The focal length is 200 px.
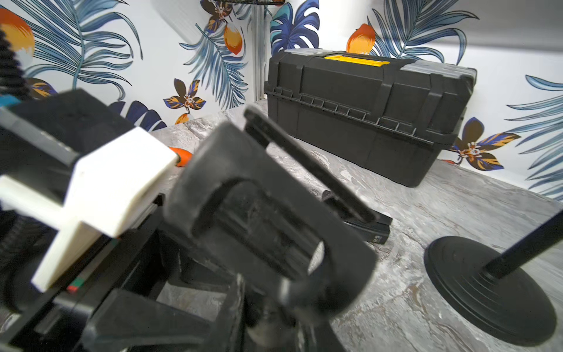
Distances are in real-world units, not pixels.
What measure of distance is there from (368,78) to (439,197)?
250 mm

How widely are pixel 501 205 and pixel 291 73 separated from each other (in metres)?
0.48

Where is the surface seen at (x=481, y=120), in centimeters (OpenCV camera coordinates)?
(45.3, -10.6, 42.8)

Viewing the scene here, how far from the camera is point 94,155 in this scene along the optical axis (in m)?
0.07

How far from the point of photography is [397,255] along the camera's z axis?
27.7 centimetres

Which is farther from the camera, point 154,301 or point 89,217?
point 154,301

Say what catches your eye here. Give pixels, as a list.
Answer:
- U-shaped holder (258, 228)

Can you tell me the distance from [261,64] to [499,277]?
827mm

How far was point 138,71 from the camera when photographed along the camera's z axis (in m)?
0.53

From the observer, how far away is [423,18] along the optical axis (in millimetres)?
430

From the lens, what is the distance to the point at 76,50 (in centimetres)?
43.8

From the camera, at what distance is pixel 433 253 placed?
0.26 metres

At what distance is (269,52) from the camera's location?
765mm

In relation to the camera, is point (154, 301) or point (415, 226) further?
point (415, 226)

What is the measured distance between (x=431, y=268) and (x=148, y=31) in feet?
2.46

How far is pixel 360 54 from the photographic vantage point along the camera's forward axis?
1.588 ft

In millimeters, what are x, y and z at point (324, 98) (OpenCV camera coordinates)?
(112, -150, 432)

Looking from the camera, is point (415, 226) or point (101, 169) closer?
point (101, 169)
